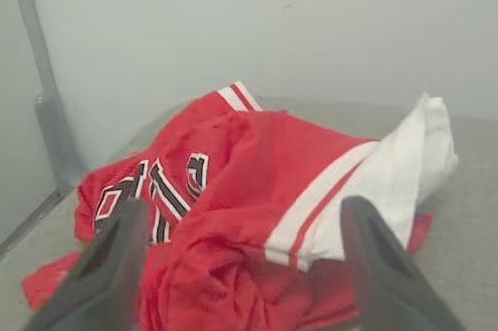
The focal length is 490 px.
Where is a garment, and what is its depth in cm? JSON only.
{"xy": [245, 175], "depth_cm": 23.2}
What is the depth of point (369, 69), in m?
0.607
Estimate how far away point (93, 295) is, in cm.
7.7
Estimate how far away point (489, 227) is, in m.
0.286
